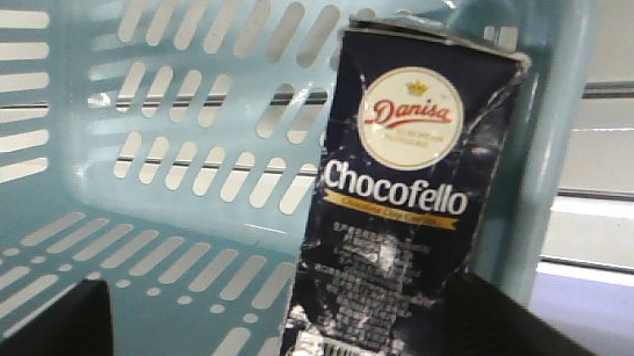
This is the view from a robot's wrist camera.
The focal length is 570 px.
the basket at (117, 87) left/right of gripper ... left
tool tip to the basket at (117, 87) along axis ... 23.0 cm
